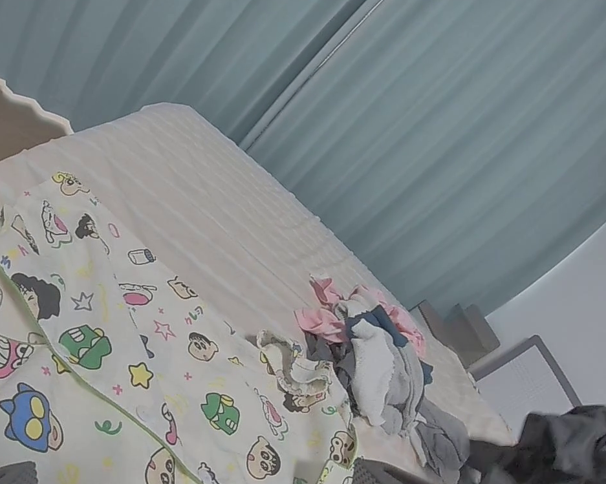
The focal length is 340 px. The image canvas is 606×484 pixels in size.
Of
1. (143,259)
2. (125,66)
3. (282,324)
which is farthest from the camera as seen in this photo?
(125,66)

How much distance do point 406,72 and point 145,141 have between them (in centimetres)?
110.7

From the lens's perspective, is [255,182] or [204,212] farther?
[255,182]

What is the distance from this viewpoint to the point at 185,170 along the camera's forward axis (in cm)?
69.9

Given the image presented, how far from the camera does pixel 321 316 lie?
633 mm

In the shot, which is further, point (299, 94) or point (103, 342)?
point (299, 94)

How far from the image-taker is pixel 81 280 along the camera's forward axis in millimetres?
284

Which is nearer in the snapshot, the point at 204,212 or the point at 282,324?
the point at 282,324

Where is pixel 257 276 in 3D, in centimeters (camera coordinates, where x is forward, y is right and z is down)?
(60.1, -8.0, 6.1)

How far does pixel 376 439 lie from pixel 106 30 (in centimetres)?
158.3

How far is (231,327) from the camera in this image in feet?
1.293

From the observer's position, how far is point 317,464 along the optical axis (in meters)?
0.336

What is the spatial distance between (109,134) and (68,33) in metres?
0.979

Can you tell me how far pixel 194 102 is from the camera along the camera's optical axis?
1.285 metres

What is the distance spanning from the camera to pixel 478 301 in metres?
2.020

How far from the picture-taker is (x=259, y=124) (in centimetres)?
133.2

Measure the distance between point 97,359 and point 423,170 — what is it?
1556mm

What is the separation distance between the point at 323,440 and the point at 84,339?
29.6 centimetres

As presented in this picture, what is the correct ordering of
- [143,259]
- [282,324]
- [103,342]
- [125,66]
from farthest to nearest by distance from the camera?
[125,66]
[282,324]
[143,259]
[103,342]

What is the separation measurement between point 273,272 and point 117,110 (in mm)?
1114

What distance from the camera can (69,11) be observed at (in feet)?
3.318

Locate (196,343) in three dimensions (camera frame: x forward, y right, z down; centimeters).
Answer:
(35.4, -11.7, 11.4)

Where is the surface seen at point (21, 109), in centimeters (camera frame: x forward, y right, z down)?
(108.3, -114.8, -64.4)
